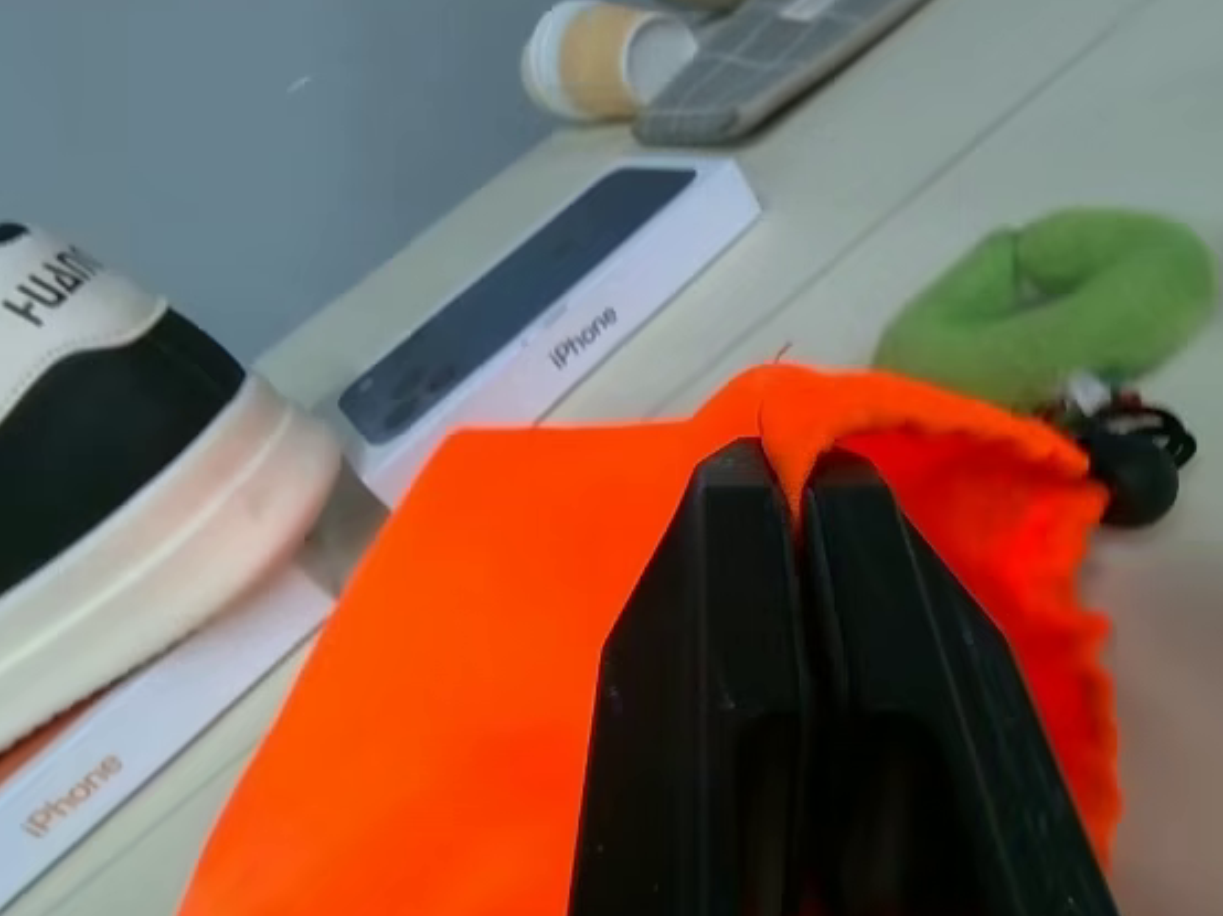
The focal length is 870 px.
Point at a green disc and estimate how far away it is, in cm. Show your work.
Location: (1065, 290)
Opposite edges: (876, 356), (1214, 264)
Size in pixels = sqrt((1214 - 876)**2 + (356 - 264)**2) = 350 px
Real size ~ 7.2 cm
Distance from the camera = focal length * real size / size in pixels = 870 * 7.2 / 350 = 17.9 cm
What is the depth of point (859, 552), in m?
0.070
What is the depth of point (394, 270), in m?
0.563
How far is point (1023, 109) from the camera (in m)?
0.288
